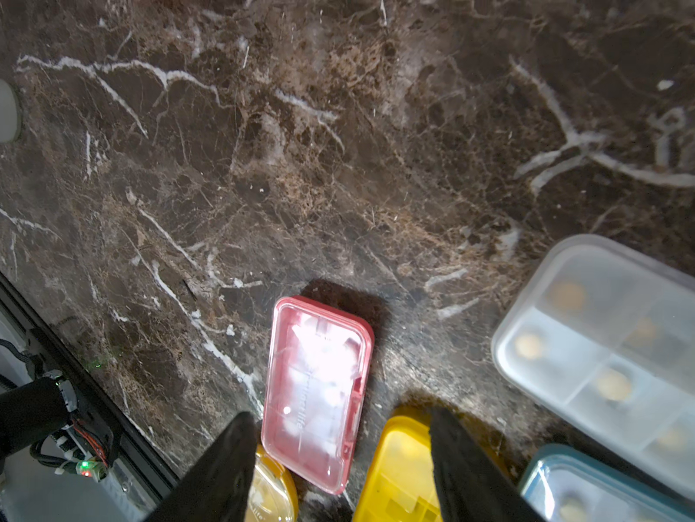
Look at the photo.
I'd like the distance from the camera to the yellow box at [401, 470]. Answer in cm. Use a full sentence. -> In this image, the depth of the yellow box at [401, 470] is roughly 16.6 cm.
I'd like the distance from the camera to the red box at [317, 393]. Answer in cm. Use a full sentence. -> In this image, the depth of the red box at [317, 393] is roughly 18.0 cm.
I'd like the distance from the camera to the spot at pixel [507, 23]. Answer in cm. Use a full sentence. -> In this image, the depth of the spot at pixel [507, 23] is roughly 13.2 cm.
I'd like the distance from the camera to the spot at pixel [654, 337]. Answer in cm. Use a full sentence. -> In this image, the depth of the spot at pixel [654, 337] is roughly 11.5 cm.
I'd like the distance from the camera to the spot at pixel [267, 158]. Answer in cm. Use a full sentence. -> In this image, the depth of the spot at pixel [267, 158] is roughly 19.5 cm.
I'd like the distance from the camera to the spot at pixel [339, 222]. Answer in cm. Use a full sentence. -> In this image, the depth of the spot at pixel [339, 222] is roughly 18.1 cm.
